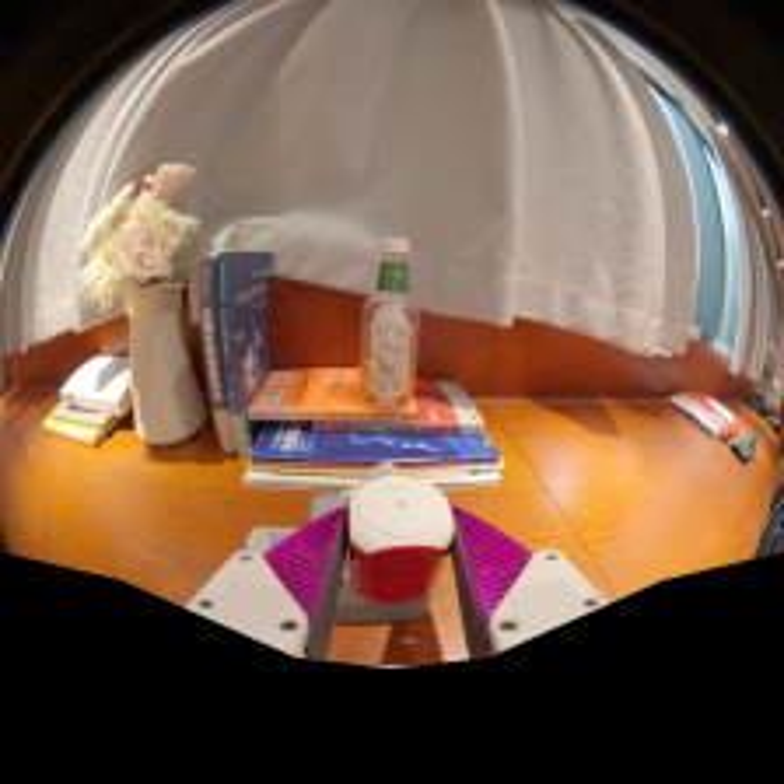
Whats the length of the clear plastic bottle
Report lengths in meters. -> 0.193 metres
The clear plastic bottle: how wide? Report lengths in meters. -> 0.062 metres
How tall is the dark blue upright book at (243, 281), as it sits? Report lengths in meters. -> 0.232 metres
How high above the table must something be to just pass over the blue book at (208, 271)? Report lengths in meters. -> 0.224 metres
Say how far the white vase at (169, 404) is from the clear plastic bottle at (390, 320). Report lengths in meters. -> 0.310 metres
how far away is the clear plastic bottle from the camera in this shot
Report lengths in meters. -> 0.322 metres
